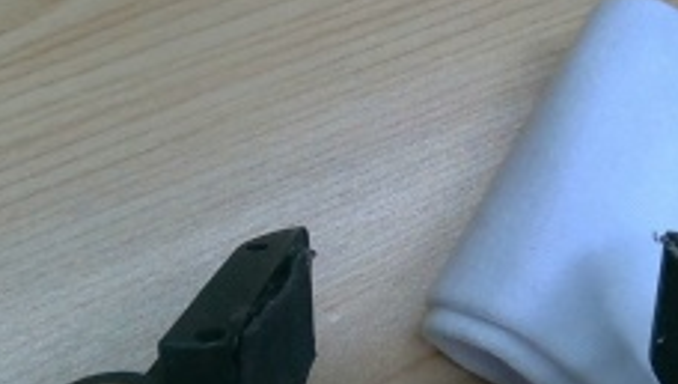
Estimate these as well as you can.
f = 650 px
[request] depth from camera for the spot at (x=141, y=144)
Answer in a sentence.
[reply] The spot at (x=141, y=144) has a depth from the camera of 133 millimetres.
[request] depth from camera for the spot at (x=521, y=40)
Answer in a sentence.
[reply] The spot at (x=521, y=40) has a depth from the camera of 157 millimetres.
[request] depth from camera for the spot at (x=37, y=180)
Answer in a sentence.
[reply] The spot at (x=37, y=180) has a depth from the camera of 128 millimetres.
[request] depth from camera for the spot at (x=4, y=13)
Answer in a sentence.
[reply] The spot at (x=4, y=13) has a depth from the camera of 145 millimetres.
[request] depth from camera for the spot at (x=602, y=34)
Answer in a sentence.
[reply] The spot at (x=602, y=34) has a depth from the camera of 120 millimetres.
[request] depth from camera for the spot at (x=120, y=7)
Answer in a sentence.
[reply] The spot at (x=120, y=7) has a depth from the camera of 149 millimetres.
